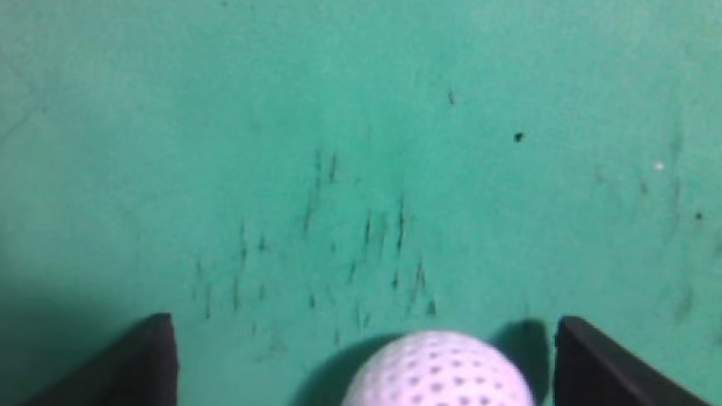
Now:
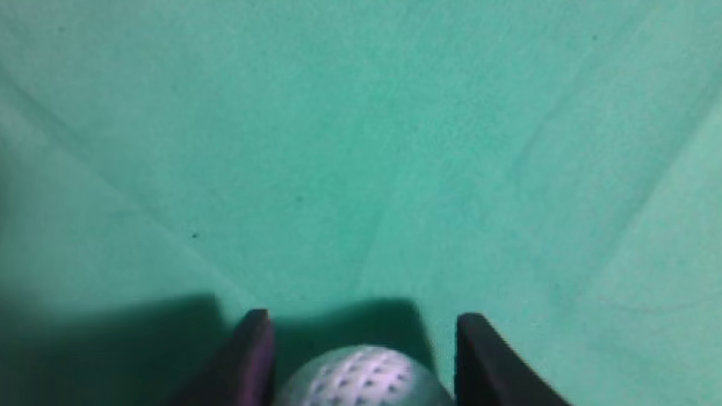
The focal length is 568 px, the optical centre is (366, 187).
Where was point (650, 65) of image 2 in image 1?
out of view
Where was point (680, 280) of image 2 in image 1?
out of view
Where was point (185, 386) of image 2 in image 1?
on the gripper
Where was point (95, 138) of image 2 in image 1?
out of view
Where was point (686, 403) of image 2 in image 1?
out of view
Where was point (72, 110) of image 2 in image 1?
out of view
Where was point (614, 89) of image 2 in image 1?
out of view
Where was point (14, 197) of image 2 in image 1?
out of view
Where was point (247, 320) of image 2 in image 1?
on the gripper
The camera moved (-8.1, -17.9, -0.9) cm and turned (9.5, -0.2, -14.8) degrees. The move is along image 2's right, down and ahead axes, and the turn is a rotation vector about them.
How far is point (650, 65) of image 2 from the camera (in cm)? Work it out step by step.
Match in image 1: out of view, so can't triangulate
Depth by eye ≈ 14.9 cm
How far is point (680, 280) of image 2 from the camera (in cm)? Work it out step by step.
Match in image 1: out of view, so can't triangulate
Depth by eye ≈ 14.6 cm
